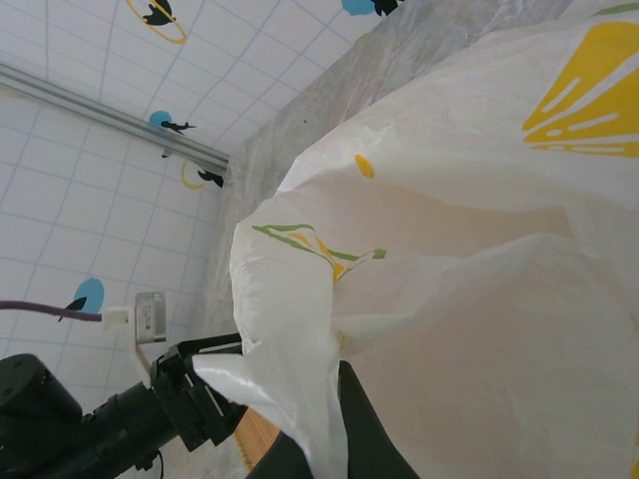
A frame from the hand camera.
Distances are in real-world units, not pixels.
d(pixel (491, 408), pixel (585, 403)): 4.3 cm.
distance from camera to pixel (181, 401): 29.8 cm.
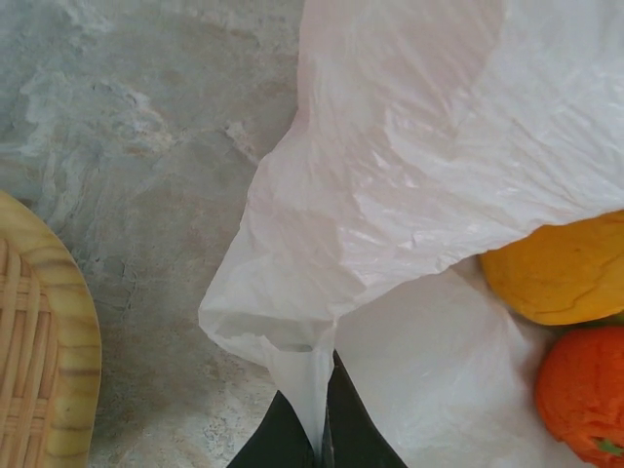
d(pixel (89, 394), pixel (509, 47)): 13.4 cm.
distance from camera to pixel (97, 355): 10.7 cm.
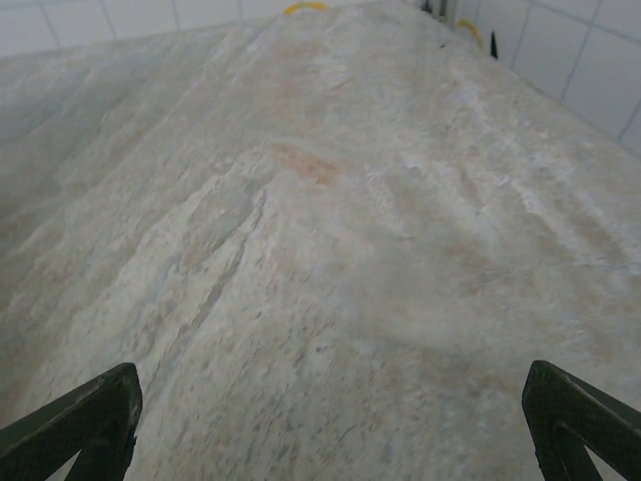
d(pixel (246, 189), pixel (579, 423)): 18.5 cm.
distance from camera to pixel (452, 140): 24.3 cm.
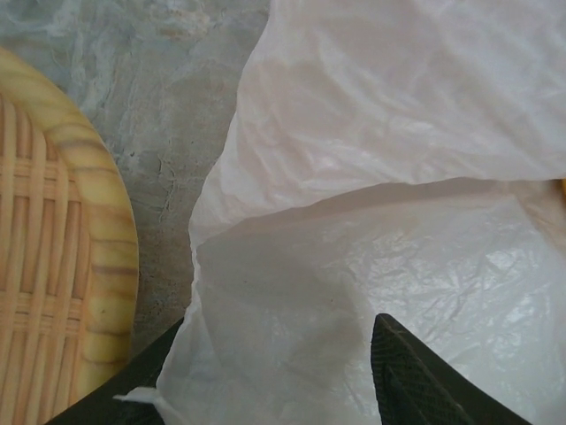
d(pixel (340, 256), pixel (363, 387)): 4.4 cm.
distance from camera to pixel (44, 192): 8.1 cm.
